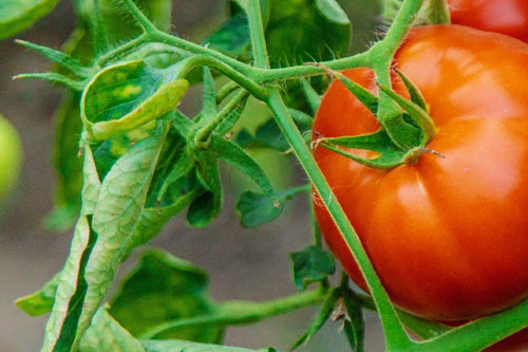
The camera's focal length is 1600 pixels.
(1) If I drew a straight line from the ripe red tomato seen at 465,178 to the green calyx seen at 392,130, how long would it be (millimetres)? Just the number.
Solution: 21
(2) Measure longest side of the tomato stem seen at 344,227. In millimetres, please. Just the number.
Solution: 71
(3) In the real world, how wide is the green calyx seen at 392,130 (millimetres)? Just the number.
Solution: 28
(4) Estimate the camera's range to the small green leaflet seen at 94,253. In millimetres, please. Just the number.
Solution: 357
